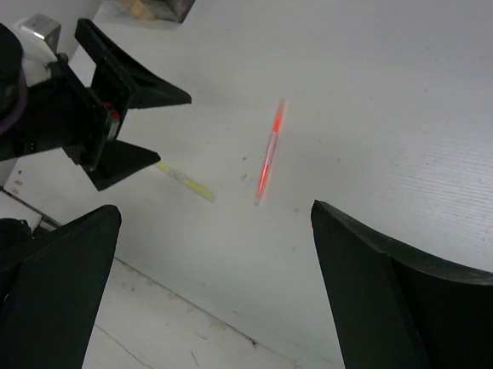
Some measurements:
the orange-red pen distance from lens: 46.0 centimetres
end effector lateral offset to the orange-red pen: right by 6.8 centimetres
